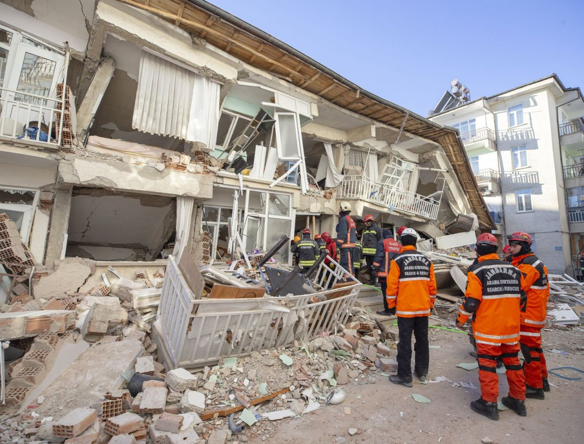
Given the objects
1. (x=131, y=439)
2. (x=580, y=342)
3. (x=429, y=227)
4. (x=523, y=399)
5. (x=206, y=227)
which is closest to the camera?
(x=131, y=439)

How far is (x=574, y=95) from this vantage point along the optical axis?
69.7ft

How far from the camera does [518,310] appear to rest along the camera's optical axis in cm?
302

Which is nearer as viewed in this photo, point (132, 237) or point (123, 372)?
point (123, 372)

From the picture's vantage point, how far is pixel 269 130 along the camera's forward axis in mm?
9812

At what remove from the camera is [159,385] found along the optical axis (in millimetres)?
3051

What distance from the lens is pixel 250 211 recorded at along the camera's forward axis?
9.30m

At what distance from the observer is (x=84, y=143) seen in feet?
22.3

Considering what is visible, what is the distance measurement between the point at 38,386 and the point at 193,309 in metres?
1.73

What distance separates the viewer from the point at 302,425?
9.32ft

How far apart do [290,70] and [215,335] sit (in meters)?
7.68

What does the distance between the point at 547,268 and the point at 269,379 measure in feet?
79.5

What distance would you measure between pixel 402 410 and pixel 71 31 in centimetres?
970

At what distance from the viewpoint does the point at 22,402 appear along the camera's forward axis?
285cm

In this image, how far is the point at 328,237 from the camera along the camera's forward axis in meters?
8.72

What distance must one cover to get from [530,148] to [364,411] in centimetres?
2584

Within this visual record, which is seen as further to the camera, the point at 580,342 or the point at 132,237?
the point at 132,237

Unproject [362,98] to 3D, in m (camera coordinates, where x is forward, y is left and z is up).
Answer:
(10.05, -2.42, 4.25)

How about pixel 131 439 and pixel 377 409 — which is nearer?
pixel 131 439

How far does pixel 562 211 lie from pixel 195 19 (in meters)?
25.1

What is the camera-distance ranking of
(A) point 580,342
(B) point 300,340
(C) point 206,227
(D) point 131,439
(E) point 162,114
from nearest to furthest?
(D) point 131,439
(B) point 300,340
(A) point 580,342
(E) point 162,114
(C) point 206,227

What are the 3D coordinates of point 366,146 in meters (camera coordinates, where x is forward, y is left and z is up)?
(12.59, -3.19, 3.26)

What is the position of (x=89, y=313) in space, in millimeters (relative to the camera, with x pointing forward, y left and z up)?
(4008, 2775, -1258)
